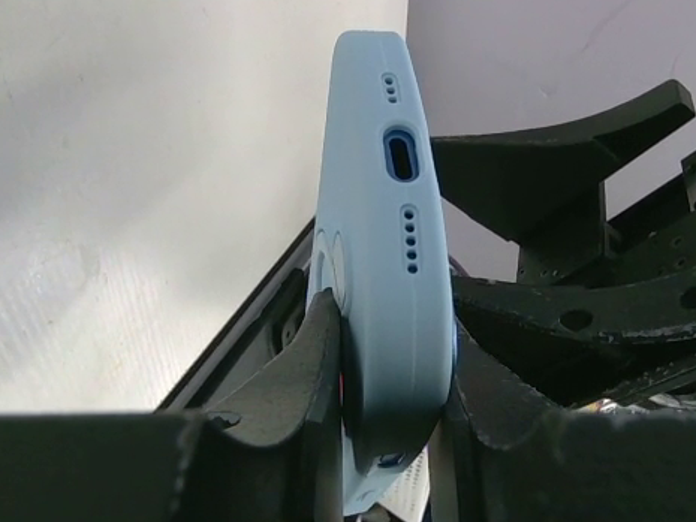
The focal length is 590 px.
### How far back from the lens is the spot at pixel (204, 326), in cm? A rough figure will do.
In this image, the depth of the spot at pixel (204, 326) is roughly 39 centimeters.

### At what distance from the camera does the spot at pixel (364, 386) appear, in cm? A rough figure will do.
The estimated depth of the spot at pixel (364, 386) from the camera is 9 centimeters.

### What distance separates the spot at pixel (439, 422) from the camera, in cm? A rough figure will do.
The spot at pixel (439, 422) is at a depth of 10 centimeters.

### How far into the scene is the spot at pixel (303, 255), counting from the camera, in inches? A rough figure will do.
The spot at pixel (303, 255) is at a depth of 21 inches.

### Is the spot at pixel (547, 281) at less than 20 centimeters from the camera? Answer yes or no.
No.

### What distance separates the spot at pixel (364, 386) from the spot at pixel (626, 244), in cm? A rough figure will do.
The real-world distance between the spot at pixel (364, 386) and the spot at pixel (626, 244) is approximately 18 centimeters.

